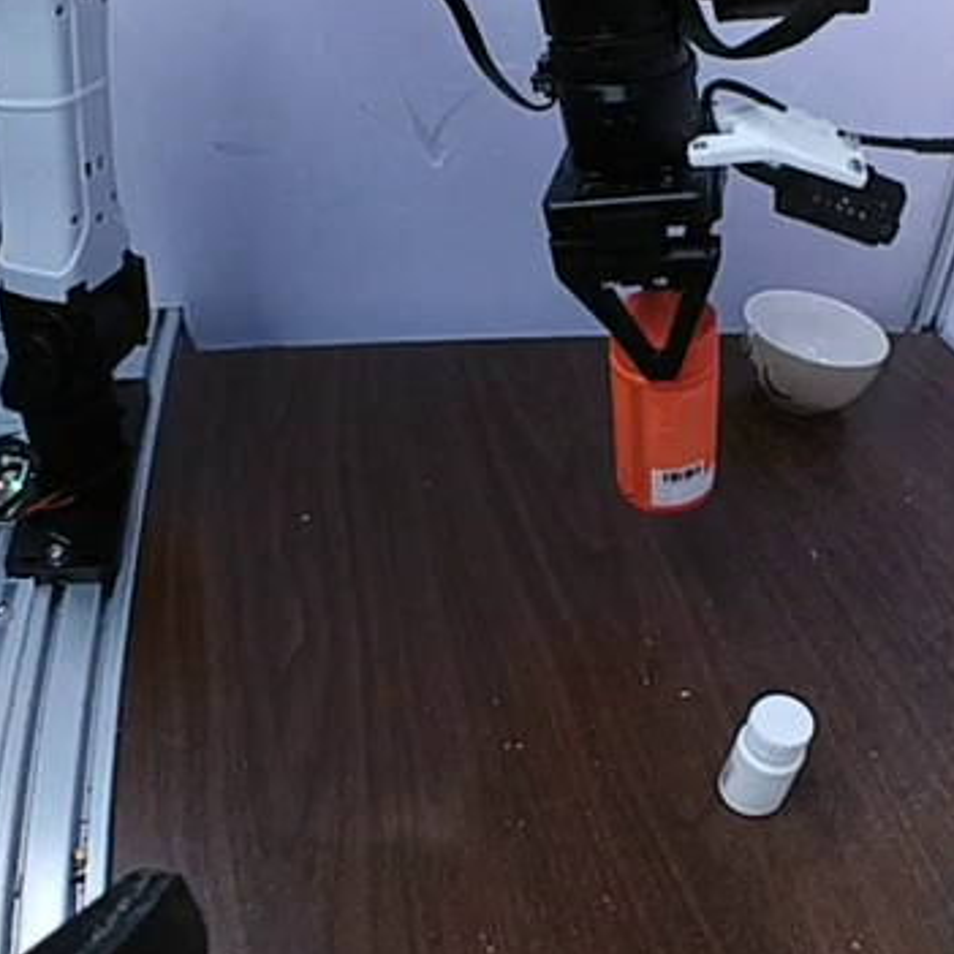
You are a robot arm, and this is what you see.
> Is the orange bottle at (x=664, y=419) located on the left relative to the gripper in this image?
nope
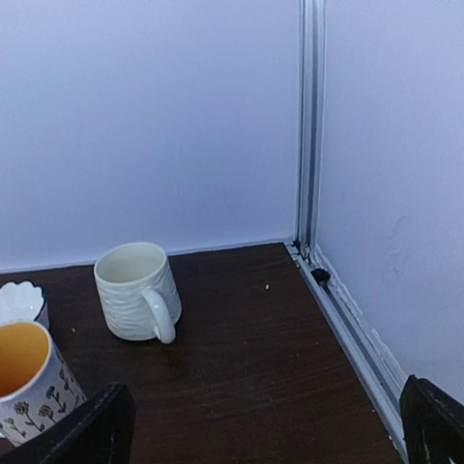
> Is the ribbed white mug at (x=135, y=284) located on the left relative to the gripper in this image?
yep
